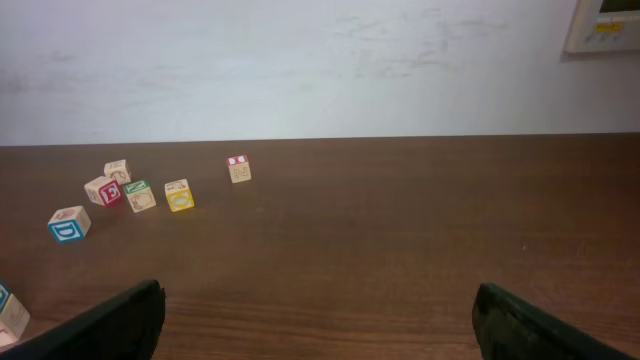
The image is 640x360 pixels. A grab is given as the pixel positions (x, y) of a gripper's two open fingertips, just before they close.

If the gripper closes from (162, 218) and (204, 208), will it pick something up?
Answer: No

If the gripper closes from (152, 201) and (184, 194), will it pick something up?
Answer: No

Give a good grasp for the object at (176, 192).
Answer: [[161, 206], [200, 195]]

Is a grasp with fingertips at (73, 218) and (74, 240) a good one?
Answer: Yes

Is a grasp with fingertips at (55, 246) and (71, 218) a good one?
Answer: Yes

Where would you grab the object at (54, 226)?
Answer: [[41, 237], [102, 222]]

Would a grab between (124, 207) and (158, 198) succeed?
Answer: Yes

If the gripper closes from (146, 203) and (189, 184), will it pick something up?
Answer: No

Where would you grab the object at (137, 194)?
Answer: [[119, 200], [163, 202]]

